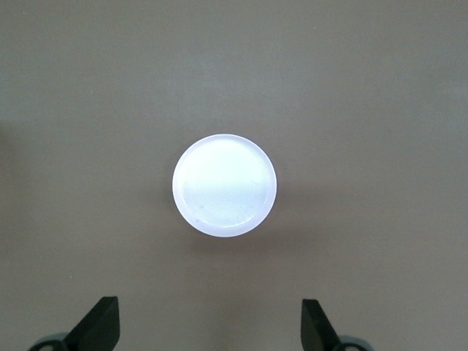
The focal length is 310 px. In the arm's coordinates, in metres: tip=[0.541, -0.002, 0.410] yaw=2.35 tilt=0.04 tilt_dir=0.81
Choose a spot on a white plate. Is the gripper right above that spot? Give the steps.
White plate: at (225, 177)
Spot straight below the gripper: (225, 191)
Error right in the picture ≈ 0.001 m
Error up in the picture ≈ 0.025 m
Picture right, in the arm's axes = (cos(yaw), sin(yaw)) = (cos(2.35), sin(2.35)) = (-0.703, 0.711)
Picture up, in the arm's axes = (-sin(yaw), cos(yaw)) = (-0.711, -0.703)
Move = error right × picture right + error up × picture up = 0.001 × (-0.703, 0.711) + 0.025 × (-0.711, -0.703) = (-0.018, -0.017) m
New position = tip + move = (0.541, -0.002) + (-0.018, -0.017) = (0.523, -0.019) m
Distance to move = √((-0.018)² + (-0.017)²) = 0.025 m
Lined up (within 0.02 m)? 0.025 ≥ 0.02, so no
